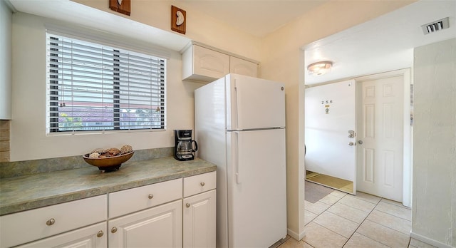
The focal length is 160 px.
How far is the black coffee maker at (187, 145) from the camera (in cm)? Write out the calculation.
Opposite edges: (185, 129), (185, 160)
Real size ~ 33.0 cm
Apparent size = 160 - 129 = 31 px
Distance from the camera = focal length * real size / apparent size = 160 * 33.0 / 31 = 170.3 cm
